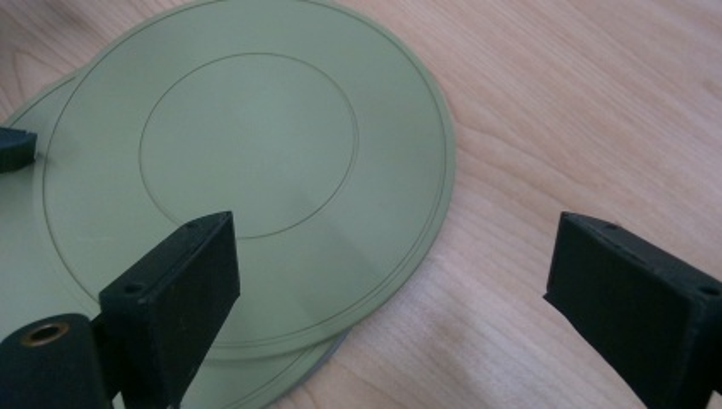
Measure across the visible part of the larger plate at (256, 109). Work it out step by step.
Actual size ≈ 15.6 cm
Edge pixels: (69, 100), (431, 242)
Size in the image = √((431 − 69)² + (242 − 100)²) = 389 px
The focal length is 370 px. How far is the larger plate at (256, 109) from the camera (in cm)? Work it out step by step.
Distance from the camera = focal length × actual size / size in the image = 370 × 15.6 / 389 = 14.8 cm
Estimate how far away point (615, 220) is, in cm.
15.5
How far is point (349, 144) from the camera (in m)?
0.15
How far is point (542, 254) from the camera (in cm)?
14.8
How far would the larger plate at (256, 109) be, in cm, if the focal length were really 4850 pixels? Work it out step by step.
Distance from the camera = focal length × actual size / size in the image = 4850 × 15.6 / 389 = 194.5 cm
